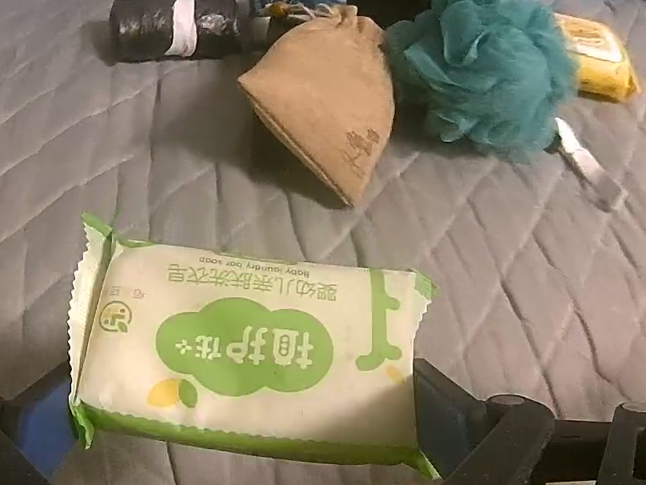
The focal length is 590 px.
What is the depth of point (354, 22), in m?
0.370
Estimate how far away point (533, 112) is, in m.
0.338
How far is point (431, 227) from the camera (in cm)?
32.8
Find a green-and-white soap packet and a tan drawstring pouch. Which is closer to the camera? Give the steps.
Green-and-white soap packet: pixel (290, 360), depth ≈ 13.4 cm
Tan drawstring pouch: pixel (321, 89), depth ≈ 31.7 cm
Comparison: 13.4 < 31.7
Closer: green-and-white soap packet
